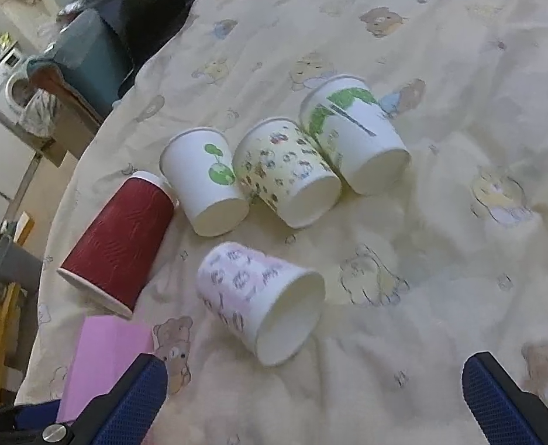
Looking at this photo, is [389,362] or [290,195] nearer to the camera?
[389,362]

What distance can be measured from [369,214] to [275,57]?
292mm

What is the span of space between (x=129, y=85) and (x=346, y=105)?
512mm

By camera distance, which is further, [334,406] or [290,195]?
[290,195]

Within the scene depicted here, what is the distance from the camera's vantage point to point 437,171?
264 millimetres

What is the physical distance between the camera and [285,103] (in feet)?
1.289

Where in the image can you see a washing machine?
(16, 90)

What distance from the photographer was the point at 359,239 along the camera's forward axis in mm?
266

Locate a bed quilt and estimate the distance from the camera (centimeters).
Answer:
(533, 110), 24.5 centimeters

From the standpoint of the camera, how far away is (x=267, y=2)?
0.552m

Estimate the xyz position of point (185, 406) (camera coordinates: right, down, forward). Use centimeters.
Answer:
(-7.3, 14.2, 25.1)

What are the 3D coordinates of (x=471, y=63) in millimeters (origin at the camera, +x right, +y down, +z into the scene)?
(189, -163, 293)

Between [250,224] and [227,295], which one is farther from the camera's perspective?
[250,224]

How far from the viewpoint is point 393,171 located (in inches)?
10.46

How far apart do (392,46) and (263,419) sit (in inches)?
15.52

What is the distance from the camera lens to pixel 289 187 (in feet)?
0.851

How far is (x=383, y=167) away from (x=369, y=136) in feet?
0.087

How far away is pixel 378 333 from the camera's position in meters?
0.222

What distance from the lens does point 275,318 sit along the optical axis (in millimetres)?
228
